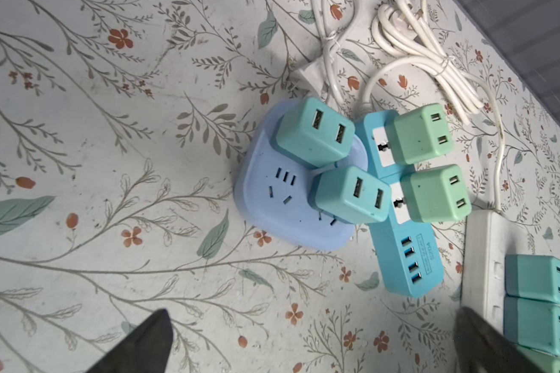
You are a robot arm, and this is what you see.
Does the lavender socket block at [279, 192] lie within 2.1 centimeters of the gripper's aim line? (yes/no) No
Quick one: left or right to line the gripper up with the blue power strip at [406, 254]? Right
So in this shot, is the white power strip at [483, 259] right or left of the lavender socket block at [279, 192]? Right
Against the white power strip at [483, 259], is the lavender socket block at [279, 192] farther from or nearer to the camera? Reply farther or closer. Closer
